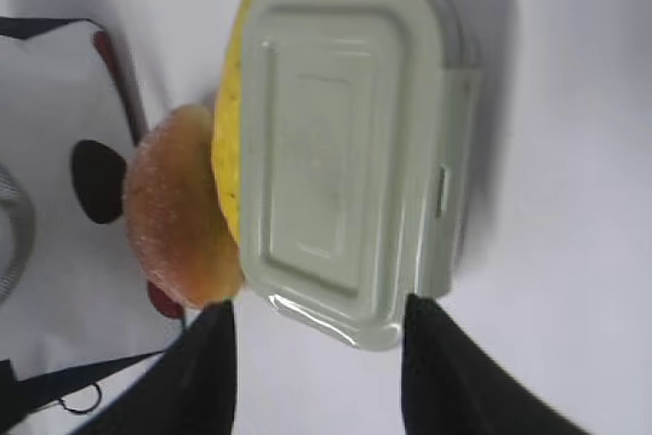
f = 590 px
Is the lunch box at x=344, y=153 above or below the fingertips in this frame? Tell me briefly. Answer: The lunch box at x=344, y=153 appears above the fingertips in the frame.
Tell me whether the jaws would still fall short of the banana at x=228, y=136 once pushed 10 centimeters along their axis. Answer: yes
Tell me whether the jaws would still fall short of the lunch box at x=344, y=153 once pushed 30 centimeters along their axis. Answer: no
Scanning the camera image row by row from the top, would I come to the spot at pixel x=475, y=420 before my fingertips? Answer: No.
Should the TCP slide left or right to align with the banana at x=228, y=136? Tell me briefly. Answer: To grasp the banana at x=228, y=136, the jaws have to slide left.
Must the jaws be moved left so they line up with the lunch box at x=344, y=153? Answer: no
